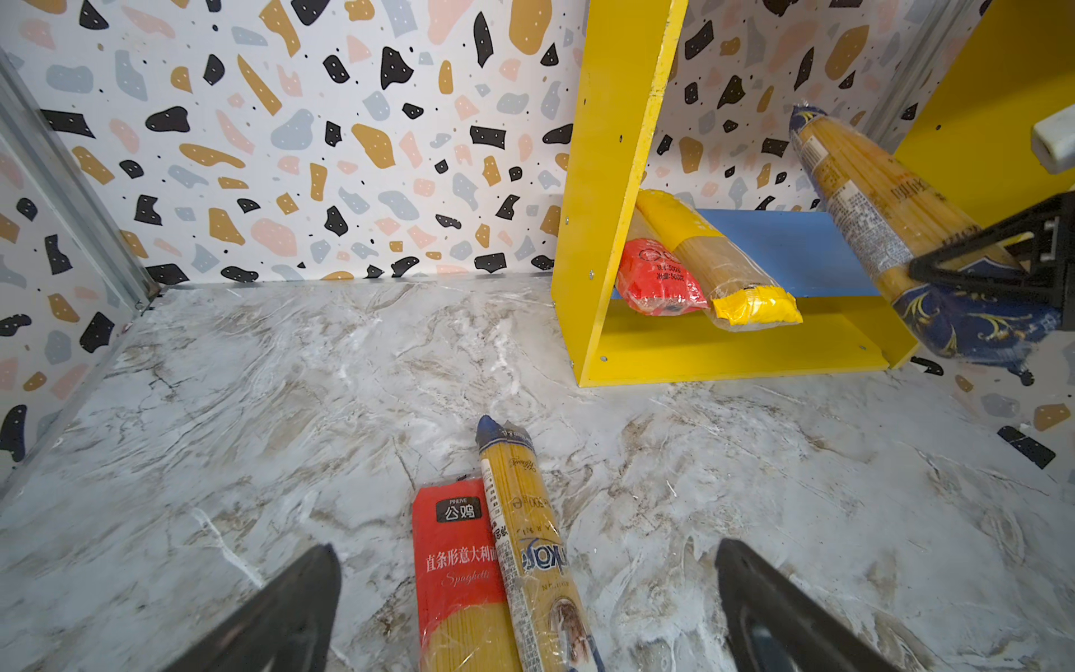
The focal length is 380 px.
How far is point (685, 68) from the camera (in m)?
0.550
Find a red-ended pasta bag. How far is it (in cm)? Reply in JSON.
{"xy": [658, 288], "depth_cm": 34.9}
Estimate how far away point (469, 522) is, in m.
0.331
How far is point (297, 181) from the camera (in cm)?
53.3
